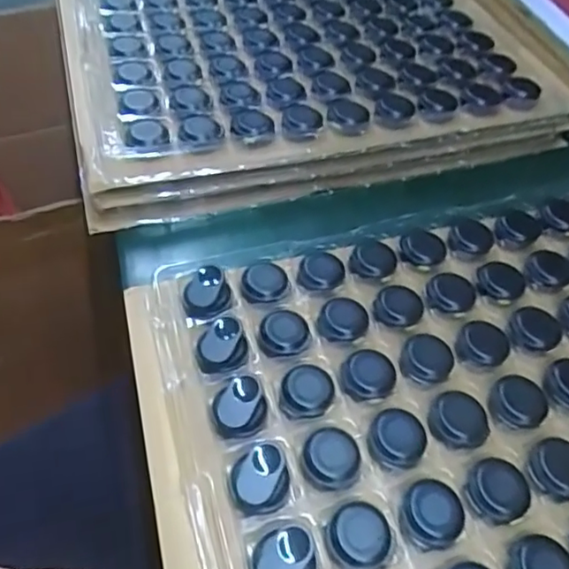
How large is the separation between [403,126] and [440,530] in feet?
0.86

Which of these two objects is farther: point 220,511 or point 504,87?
point 504,87

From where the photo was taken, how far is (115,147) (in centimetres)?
36.6

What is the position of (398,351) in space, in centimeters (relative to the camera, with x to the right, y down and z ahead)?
(6.5, 3.8, 33.6)

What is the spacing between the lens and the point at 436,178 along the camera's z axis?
0.45 m

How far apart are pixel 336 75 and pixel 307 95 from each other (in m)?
0.04

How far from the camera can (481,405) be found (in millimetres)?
318

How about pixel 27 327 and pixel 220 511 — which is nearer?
pixel 220 511

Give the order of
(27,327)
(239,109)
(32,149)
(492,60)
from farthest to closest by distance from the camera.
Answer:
(32,149) → (27,327) → (492,60) → (239,109)

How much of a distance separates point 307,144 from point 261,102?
0.164ft

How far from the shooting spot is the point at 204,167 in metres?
0.38

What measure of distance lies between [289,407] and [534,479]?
0.411 feet

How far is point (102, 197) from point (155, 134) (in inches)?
2.13

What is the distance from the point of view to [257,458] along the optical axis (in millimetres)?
283

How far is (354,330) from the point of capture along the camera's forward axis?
33.9cm

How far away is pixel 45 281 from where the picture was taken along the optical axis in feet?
1.99

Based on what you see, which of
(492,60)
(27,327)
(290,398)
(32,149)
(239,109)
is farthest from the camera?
(32,149)

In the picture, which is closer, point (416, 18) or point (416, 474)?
point (416, 474)

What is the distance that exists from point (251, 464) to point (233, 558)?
0.130 feet

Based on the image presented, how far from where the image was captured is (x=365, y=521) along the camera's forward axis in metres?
0.28

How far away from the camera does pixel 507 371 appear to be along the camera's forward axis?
0.33 m

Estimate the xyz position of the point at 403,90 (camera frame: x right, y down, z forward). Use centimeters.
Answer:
(9.0, -14.7, 42.8)

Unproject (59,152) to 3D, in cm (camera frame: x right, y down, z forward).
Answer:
(-38.0, -22.3, 95.5)
